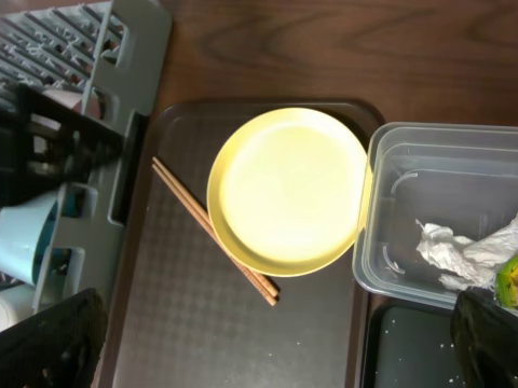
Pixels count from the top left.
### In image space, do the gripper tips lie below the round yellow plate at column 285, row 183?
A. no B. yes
B

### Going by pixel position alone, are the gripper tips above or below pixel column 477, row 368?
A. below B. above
B

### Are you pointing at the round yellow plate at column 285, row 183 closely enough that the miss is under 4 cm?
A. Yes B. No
B

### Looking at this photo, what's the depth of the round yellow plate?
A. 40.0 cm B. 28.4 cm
A

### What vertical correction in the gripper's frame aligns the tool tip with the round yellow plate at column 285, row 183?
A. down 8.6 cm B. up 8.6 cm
A

